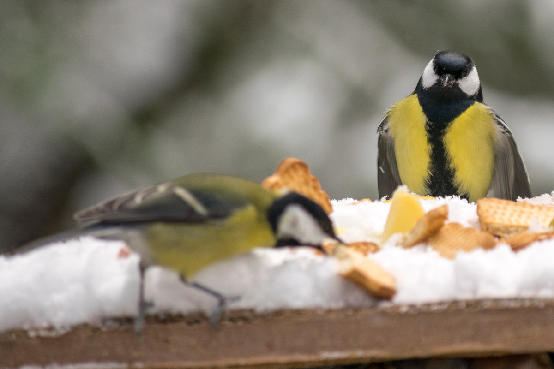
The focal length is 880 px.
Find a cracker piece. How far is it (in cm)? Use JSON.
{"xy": [460, 240], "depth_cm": 36.7}
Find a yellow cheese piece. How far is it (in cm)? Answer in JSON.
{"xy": [402, 214], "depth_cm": 40.2}
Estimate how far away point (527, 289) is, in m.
0.314
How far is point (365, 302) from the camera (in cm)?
31.4
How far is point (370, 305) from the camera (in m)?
0.313
